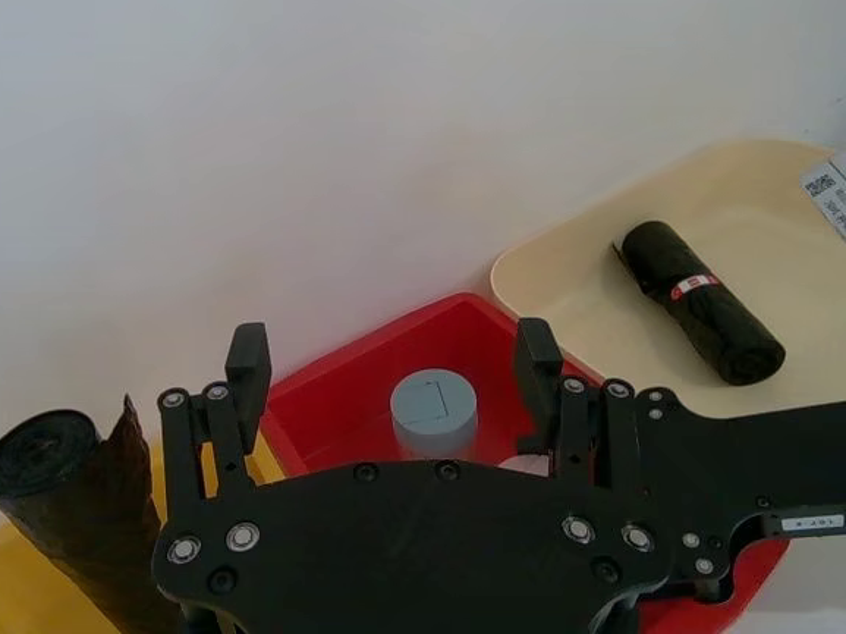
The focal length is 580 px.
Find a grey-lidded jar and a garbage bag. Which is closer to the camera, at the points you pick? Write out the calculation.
Grey-lidded jar: at (434, 416), depth ≈ 32.7 cm
Garbage bag: at (698, 303), depth ≈ 43.5 cm
Compare the depths: 32.7 < 43.5
Closer to the camera: grey-lidded jar
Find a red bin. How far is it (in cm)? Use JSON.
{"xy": [393, 361], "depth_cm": 41.8}
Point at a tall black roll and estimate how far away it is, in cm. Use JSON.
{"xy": [78, 509], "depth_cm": 23.2}
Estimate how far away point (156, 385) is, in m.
0.355
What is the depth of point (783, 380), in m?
0.409
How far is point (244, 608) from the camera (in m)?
0.088
